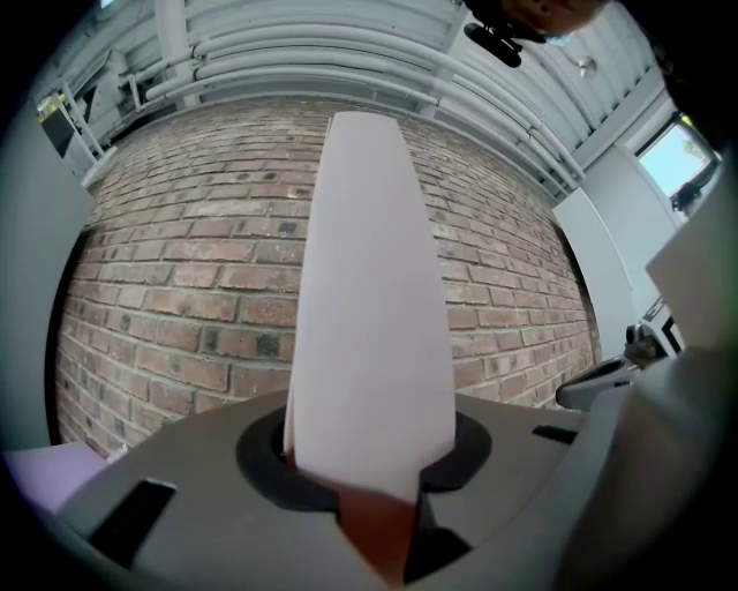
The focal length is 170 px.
**Question:** What's the camera's distance to the pale pink folder at (x=370, y=289)? [cm] No need to be exact.
**Answer:** 6

**Question:** Distance of the spot at (x=435, y=335) from the lens? [cm] No need to be exact.
**Answer:** 6

**Question:** What distance separates the spot at (x=232, y=166) from the camera? [cm] No need to be exact.
**Answer:** 36

